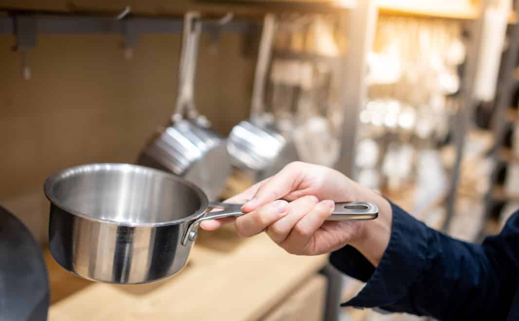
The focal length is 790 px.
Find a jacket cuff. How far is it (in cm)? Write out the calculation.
Position in the image: (390, 264)
Edge pixels: (344, 306), (424, 225)
Size in pixels = √((424 − 344)² + (306 − 225)²) = 114 px
True size ≈ 11.1 cm
Depth = focal length × true size ÷ size in pixels = 790 × 11.1 ÷ 114 = 76.9 cm
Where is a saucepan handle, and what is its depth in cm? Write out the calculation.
Position in the image: (336, 216)
Edge pixels: (188, 226), (377, 209)
Size in pixels = √((377 − 188)² + (226 − 209)²) = 190 px
True size ≈ 15.8 cm
Depth = focal length × true size ÷ size in pixels = 790 × 15.8 ÷ 190 = 65.7 cm
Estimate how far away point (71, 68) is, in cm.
96.2
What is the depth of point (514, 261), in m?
0.790
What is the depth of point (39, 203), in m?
0.954
